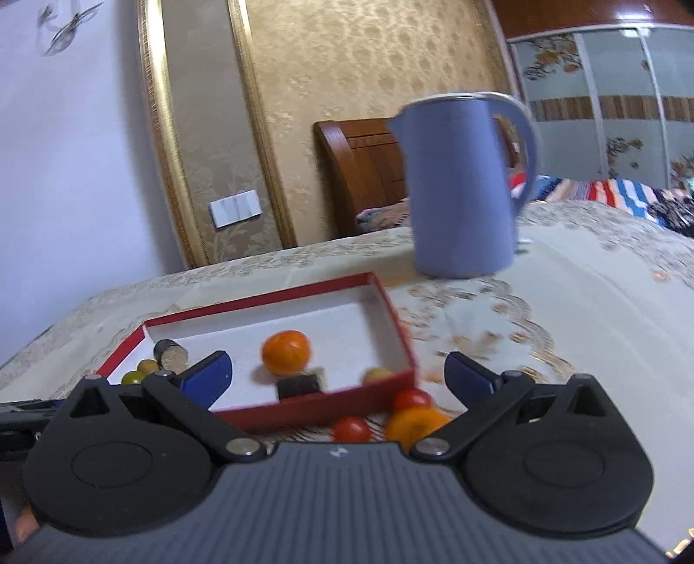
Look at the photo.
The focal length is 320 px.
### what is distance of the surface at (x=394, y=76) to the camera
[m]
1.51 metres

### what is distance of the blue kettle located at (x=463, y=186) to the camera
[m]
0.36 metres

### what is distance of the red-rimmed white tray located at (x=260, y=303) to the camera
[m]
0.39 metres

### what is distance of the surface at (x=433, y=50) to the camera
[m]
1.70 metres

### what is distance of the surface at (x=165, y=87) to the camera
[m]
0.83 metres

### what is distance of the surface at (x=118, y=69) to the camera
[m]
0.78 metres

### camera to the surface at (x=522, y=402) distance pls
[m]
0.07 metres

